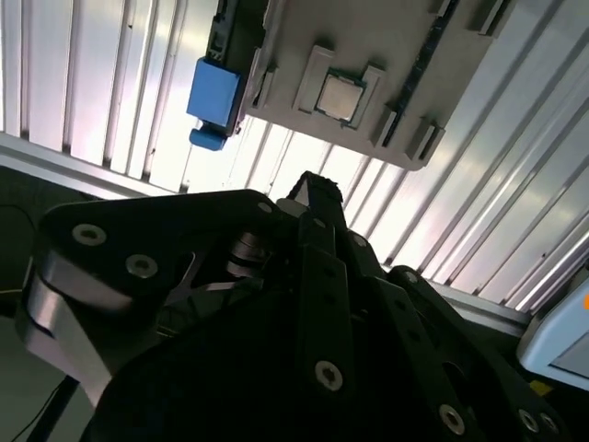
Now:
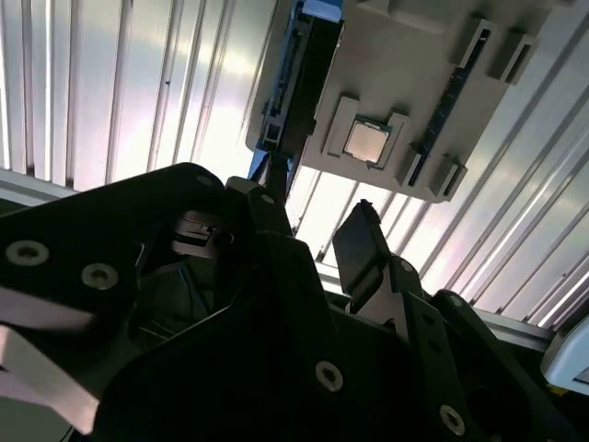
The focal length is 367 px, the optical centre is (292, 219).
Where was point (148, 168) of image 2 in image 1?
[109, 121]
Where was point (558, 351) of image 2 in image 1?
[533, 336]
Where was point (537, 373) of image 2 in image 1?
[513, 358]
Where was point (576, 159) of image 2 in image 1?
[558, 129]
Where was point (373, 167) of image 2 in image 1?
[346, 126]
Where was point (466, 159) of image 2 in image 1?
[444, 123]
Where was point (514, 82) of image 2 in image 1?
[496, 35]
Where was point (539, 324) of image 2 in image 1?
[517, 308]
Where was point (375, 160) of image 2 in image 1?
[348, 118]
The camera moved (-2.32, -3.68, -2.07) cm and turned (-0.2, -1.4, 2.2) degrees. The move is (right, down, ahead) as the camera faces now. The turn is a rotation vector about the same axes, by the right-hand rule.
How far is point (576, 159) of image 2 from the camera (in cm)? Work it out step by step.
Same point in image 1: (558, 129)
Lens distortion: small
Without the rotation = (558, 129) rotated by (0.2, 1.4, -2.2) degrees = (568, 115)
Disparity in y = 115 - 159 = -44 px
Pixels from centre = 115 - 219 = -104 px
Depth = (focal length · move down - pixels from centre · move ahead) / disparity = (367 · (-3.68) - (-104) · (-2.07)) / (-44) = (-1350.56 - 215.28) / (-44) = -1565.84 / (-44) = 35.6 cm
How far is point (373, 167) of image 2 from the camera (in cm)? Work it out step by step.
Same point in image 1: (346, 126)
Lens distortion: small
Without the rotation = (346, 126) rotated by (0.2, 1.4, -2.2) degrees = (352, 122)
Disparity in y = 122 - 167 = -45 px
Pixels from centre = 122 - 219 = -97 px
Depth = (focal length · move down - pixels from centre · move ahead) / disparity = (367 · (-3.68) - (-97) · (-2.07)) / (-45) = (-1350.56 - 200.79) / (-45) = -1551.35 / (-45) = 34.5 cm
